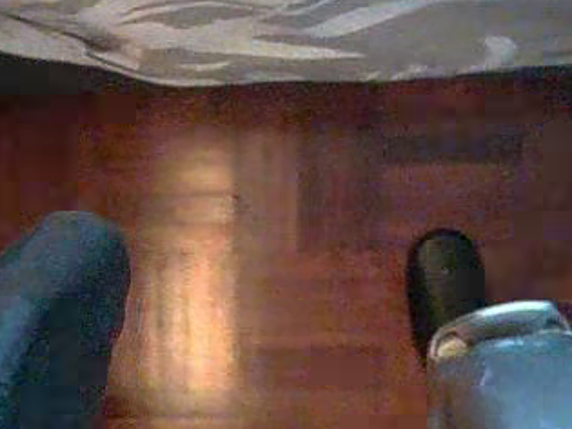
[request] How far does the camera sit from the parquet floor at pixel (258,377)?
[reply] 67.0 centimeters
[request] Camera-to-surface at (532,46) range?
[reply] 37.0 centimeters
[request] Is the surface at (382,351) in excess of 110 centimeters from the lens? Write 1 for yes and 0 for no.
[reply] 0
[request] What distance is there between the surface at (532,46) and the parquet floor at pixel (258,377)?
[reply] 41.2 centimeters
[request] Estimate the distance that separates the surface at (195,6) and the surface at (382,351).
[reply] 42.7 centimeters
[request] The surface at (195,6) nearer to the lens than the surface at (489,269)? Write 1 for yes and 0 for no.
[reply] 1
